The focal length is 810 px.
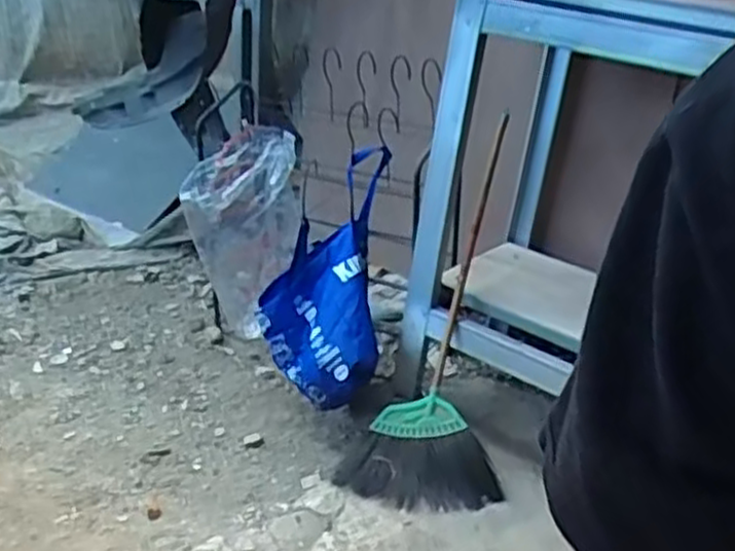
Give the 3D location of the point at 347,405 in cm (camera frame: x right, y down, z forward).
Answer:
(-5.0, 33.0, 205.9)

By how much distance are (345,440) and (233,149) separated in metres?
0.773

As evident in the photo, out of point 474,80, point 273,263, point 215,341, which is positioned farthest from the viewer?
point 215,341

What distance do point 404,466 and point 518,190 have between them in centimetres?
76.1

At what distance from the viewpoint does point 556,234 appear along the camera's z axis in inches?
86.66

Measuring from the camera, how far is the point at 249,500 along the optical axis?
186.3 cm

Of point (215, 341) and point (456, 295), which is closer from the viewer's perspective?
point (456, 295)

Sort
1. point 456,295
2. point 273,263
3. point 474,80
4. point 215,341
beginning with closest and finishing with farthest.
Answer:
point 474,80 → point 456,295 → point 273,263 → point 215,341

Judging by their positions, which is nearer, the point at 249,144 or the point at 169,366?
the point at 249,144

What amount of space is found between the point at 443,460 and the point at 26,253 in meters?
1.694

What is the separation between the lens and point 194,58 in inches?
88.64

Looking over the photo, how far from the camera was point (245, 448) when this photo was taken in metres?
2.043

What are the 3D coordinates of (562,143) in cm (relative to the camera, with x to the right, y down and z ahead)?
(49.5, -33.5, 208.2)

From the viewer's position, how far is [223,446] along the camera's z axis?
6.698ft

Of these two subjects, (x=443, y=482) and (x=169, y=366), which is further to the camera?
(x=169, y=366)

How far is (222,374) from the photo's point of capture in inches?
90.51

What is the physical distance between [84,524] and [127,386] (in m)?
0.519

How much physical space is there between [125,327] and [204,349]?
10.68 inches

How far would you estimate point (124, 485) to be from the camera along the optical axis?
1894 mm

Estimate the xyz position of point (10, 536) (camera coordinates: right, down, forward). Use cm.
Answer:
(-77.1, 56.4, 172.2)

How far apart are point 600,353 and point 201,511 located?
5.518ft

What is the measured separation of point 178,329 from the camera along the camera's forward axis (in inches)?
97.67

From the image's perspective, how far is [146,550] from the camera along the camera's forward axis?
1714 mm
